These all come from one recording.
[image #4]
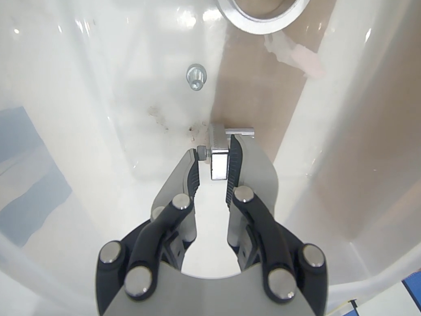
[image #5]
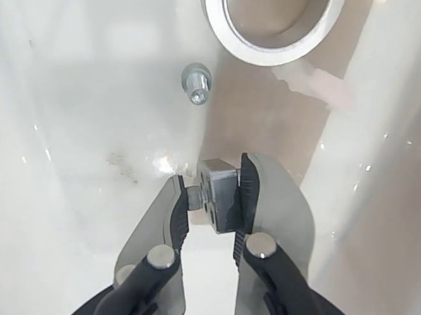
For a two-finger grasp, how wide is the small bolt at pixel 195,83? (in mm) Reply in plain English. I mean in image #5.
To fit around the small bolt at pixel 195,83, the fingers should spread 13 millimeters.
